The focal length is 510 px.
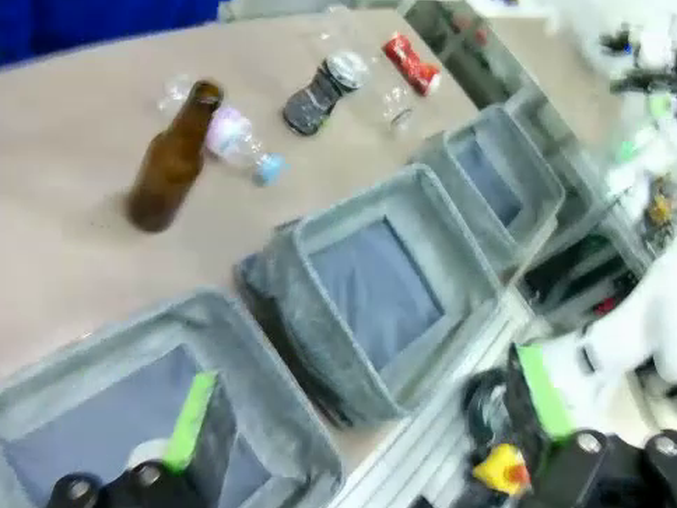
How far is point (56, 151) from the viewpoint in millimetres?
471

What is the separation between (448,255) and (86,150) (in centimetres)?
47.9

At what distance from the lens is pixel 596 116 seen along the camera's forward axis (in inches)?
70.47

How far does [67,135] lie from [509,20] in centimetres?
167.1

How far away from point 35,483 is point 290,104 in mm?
537

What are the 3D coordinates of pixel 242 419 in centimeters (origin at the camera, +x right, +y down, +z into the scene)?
(-9.1, 15.6, 45.8)

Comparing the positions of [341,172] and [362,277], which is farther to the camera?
[341,172]

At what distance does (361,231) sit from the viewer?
66.6 centimetres

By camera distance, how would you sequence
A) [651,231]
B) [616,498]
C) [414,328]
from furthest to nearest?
[651,231], [414,328], [616,498]

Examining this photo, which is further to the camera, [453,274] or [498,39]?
[498,39]

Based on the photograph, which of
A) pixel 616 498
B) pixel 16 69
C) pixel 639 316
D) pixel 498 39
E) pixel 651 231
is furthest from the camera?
pixel 651 231

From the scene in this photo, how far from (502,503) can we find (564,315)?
5.462ft

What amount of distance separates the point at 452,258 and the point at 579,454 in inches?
24.18

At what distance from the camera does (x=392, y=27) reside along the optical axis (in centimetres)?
97.7

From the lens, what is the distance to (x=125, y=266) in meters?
0.47

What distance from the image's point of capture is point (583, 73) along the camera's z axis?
6.431 feet

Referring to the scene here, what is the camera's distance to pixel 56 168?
464mm

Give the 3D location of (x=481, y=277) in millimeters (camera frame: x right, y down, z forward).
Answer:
(194, 33, 672)

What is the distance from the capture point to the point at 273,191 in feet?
2.03

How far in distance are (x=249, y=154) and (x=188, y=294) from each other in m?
0.25

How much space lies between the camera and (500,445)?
0.79 m

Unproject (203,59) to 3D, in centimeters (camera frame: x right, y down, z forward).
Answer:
(-18.5, -26.3, 64.2)
